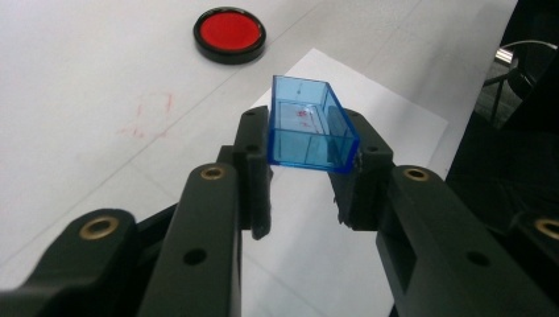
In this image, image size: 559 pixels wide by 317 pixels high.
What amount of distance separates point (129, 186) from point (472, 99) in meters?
0.316

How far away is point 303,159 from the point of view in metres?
0.088

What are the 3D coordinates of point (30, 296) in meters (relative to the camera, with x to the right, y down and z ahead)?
(-0.034, 0.019, 0.039)

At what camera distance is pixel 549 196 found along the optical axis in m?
0.233

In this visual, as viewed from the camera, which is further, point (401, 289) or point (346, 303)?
point (346, 303)

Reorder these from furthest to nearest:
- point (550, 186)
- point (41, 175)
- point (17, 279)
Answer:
point (550, 186), point (41, 175), point (17, 279)

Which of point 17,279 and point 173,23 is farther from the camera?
point 173,23

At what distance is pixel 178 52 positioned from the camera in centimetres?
26.5

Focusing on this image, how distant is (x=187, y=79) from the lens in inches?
9.80

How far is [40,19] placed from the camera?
0.266 metres

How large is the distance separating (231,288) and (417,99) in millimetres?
274

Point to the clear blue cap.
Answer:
(306, 126)

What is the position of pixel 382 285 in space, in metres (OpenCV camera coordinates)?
(0.066, 0.081, 0.180)

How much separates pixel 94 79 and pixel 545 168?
414 mm

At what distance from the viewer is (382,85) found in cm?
27.4

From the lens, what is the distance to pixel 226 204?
2.59 inches

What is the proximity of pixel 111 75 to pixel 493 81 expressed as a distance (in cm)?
131.2

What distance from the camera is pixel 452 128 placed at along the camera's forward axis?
0.258 metres
